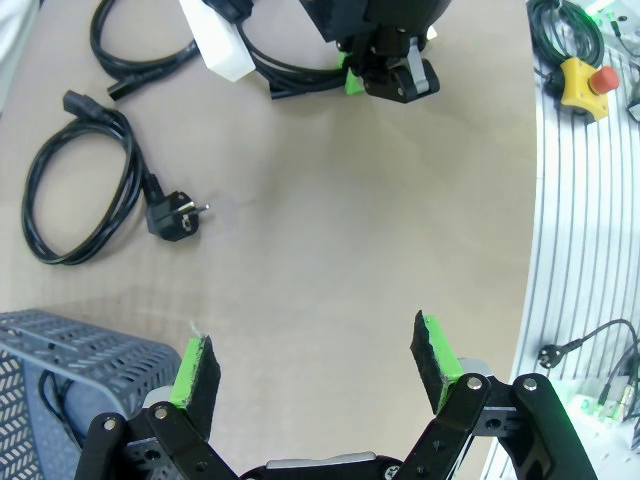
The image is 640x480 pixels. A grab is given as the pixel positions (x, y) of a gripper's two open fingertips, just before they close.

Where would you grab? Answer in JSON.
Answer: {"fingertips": [[84, 277], [89, 227]]}

